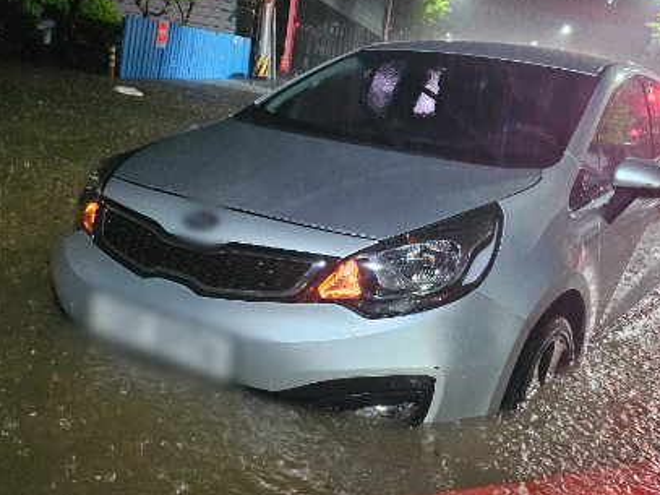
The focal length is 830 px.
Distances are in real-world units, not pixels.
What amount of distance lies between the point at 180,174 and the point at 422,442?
1.30m

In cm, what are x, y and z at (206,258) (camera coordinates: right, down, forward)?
(-39, 4, 271)

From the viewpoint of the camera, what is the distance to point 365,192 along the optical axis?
2.90 meters

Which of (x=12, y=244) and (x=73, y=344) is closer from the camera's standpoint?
(x=73, y=344)

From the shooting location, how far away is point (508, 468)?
116 inches

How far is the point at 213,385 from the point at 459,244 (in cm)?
92

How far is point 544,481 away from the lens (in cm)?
291

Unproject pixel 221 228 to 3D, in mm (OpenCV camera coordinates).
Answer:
(-349, -63, 2725)

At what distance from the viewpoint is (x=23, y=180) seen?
678cm

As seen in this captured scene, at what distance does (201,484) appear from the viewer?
2615 millimetres

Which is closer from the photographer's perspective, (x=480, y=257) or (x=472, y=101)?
(x=480, y=257)

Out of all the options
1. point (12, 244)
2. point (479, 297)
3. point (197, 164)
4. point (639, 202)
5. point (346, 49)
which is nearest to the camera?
point (479, 297)

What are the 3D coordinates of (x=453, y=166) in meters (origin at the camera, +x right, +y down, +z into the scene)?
(0.48, -0.32, 3.22)

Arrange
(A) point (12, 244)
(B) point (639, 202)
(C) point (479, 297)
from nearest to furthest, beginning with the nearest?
(C) point (479, 297)
(B) point (639, 202)
(A) point (12, 244)

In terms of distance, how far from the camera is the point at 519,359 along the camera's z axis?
2897mm

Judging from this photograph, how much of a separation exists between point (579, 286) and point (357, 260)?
1.07 m

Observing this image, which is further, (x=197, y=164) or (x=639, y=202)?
(x=639, y=202)

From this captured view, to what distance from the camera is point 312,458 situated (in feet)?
9.25

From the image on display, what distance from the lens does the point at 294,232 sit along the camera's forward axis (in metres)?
2.67

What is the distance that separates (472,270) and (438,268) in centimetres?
11

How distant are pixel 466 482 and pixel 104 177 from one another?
5.69 feet

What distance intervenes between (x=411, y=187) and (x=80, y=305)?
48.7 inches

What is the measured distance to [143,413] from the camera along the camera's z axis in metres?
3.01
